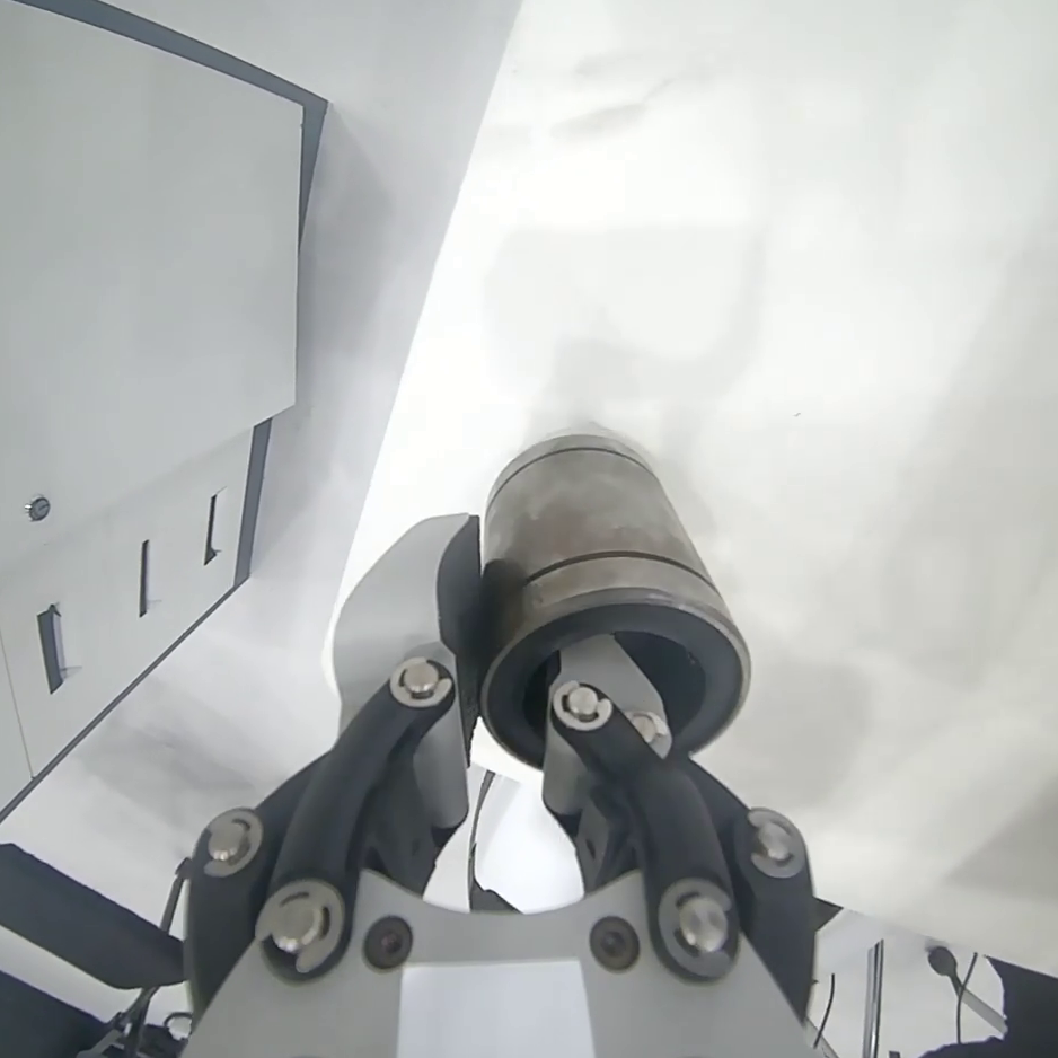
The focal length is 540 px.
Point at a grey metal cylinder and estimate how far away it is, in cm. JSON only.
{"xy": [598, 567], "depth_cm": 10.3}
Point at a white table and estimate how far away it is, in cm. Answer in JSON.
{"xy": [846, 262], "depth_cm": 12.7}
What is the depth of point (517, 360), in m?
0.150
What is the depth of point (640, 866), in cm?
7.1
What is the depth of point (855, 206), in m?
0.121
